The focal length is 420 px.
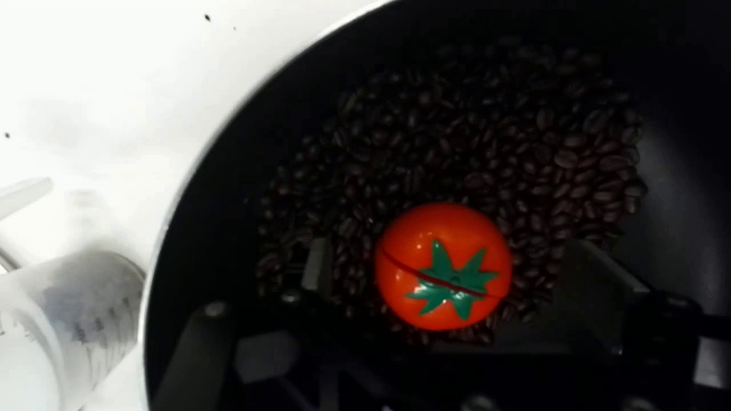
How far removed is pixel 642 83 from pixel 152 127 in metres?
0.243

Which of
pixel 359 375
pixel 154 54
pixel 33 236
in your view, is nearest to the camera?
pixel 359 375

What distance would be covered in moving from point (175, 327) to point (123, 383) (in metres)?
0.174

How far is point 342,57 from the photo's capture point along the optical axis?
0.453ft

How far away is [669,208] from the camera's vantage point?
0.643 ft

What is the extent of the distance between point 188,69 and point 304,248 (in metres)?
0.116

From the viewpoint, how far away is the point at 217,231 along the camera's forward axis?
0.172m

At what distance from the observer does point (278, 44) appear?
0.221 meters

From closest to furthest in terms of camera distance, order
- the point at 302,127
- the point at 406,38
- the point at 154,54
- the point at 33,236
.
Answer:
the point at 406,38, the point at 302,127, the point at 154,54, the point at 33,236

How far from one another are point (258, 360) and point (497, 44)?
0.517 ft

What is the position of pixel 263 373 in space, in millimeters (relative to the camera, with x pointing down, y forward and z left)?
(46, 115, 28)

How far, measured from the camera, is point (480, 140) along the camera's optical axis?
0.669ft

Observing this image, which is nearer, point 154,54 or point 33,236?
point 154,54

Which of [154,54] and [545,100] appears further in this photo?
[154,54]

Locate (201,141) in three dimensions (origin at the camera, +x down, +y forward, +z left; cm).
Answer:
(-3.7, 23.7, 9.2)

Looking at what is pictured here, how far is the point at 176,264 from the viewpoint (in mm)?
145

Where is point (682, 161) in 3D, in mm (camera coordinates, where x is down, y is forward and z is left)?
(-20, 184, -139)

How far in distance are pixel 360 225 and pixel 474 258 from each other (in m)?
0.065

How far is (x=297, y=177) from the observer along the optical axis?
210 millimetres

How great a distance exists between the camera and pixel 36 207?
0.837 feet

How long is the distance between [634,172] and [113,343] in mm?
276

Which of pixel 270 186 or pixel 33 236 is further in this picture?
pixel 33 236

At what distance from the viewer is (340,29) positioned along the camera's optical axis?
0.112 meters
